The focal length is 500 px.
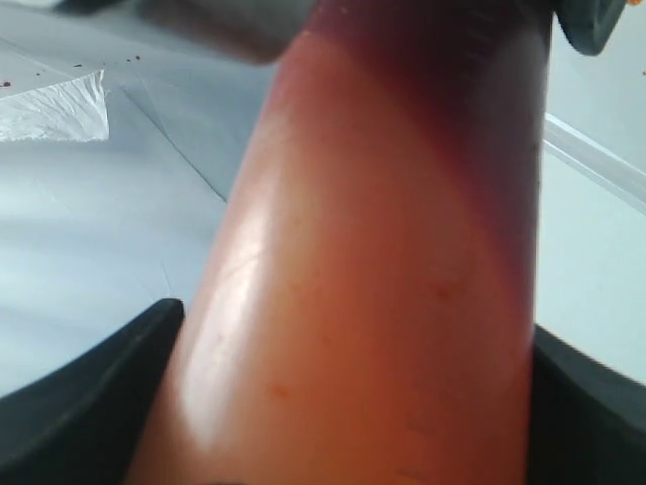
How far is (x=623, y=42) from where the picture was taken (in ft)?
0.91

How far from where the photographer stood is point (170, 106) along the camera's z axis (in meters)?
1.07

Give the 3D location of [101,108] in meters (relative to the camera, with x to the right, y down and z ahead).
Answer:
(-0.427, -0.217, 0.972)

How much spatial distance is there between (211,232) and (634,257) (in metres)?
0.84

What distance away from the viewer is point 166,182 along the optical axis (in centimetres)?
101.6

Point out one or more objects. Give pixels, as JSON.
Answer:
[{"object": "bottle", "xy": [384, 304]}]

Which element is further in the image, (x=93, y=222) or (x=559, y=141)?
(x=93, y=222)

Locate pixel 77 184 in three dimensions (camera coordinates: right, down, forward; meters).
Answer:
(-0.458, -0.068, 0.940)

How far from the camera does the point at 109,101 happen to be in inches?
39.86

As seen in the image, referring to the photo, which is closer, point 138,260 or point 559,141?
point 559,141

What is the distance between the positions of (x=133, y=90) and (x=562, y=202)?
937mm

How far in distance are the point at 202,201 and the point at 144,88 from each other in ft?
0.89

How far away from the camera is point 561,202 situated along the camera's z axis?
0.35 m

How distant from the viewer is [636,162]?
0.945 ft

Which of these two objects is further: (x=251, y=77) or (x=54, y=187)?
(x=251, y=77)

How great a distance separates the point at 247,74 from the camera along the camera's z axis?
1162 millimetres

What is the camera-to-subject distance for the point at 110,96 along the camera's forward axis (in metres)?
1.02

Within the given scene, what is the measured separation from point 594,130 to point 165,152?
34.72 inches
